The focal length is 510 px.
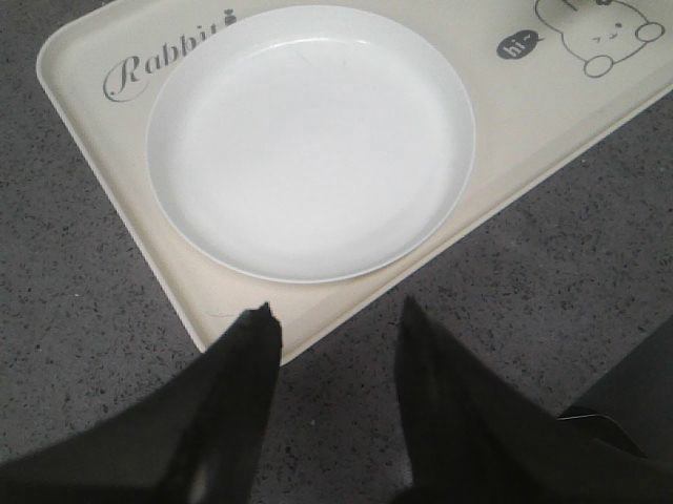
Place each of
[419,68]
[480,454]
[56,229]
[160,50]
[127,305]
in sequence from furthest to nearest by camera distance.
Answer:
[160,50], [419,68], [56,229], [127,305], [480,454]

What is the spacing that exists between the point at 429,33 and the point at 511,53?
54 mm

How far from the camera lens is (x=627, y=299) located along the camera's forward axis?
0.268 meters

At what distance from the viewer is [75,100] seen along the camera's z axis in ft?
1.082

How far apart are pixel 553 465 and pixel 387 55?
0.298 meters

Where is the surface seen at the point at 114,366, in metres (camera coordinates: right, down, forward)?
(-0.112, 0.070, 0.262)

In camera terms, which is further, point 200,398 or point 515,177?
point 515,177

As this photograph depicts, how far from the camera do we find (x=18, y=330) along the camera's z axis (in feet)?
0.889

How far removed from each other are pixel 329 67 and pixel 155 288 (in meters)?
0.173

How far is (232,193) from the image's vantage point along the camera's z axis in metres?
0.296

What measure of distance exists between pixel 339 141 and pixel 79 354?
7.16 inches

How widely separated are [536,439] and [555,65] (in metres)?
0.309

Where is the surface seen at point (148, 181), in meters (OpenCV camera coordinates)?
(-0.110, -0.028, 0.303)

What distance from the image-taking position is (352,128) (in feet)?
1.025

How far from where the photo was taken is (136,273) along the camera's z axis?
28.2 cm

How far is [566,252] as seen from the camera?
28.0 centimetres

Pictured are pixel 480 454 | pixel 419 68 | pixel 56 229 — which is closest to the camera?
pixel 480 454

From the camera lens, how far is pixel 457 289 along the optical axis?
0.273 meters

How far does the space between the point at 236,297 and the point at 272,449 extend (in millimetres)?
77

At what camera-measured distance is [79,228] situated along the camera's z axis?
0.295 metres

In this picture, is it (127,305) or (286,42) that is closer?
(127,305)

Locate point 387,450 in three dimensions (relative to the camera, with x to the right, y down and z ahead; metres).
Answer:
(0.023, 0.104, 0.242)
